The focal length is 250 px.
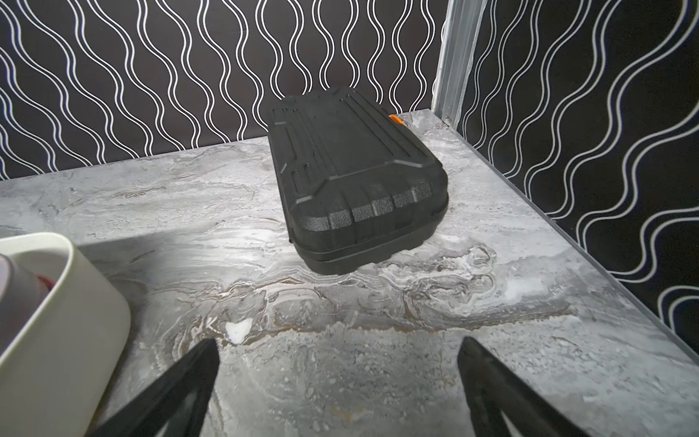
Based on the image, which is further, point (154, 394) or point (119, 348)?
point (119, 348)

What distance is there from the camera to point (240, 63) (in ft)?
1.25

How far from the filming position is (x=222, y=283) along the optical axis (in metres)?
0.22

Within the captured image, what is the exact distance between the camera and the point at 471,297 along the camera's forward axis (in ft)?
0.63

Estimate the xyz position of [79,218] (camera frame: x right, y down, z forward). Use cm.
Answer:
(-32.2, 0.7, 30.5)

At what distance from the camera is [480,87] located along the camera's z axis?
1.273ft

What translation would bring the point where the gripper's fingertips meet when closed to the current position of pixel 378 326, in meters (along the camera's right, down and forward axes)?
(0.031, 0.030, 0.090)

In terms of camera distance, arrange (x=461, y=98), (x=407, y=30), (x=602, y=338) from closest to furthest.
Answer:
(x=602, y=338) < (x=407, y=30) < (x=461, y=98)

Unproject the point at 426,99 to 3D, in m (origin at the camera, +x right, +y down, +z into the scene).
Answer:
(0.163, -0.196, 0.451)

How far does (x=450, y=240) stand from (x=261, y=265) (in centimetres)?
18.0

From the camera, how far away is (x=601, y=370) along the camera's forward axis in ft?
0.50

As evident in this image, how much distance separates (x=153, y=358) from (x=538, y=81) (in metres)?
0.46

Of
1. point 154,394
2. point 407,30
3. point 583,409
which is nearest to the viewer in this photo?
point 154,394

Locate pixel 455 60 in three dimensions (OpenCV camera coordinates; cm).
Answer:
(19.7, -23.8, 40.8)

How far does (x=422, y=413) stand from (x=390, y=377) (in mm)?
25

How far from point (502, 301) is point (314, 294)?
148mm

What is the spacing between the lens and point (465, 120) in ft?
1.43

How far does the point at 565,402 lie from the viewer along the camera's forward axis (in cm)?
14.4

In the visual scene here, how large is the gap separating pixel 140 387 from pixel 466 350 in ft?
0.69

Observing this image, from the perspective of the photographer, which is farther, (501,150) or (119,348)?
(501,150)

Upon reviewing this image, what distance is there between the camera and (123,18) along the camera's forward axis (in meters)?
0.33

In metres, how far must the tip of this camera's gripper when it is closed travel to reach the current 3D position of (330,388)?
0.09

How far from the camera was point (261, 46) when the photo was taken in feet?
1.21

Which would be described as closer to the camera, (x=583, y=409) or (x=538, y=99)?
(x=583, y=409)

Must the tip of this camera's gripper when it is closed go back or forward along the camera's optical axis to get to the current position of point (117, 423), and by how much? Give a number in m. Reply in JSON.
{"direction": "back", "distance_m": 0.035}

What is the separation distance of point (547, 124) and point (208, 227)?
40.4 cm

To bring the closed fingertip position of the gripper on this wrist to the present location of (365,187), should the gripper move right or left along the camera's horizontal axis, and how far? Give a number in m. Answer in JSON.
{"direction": "right", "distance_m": 0.022}
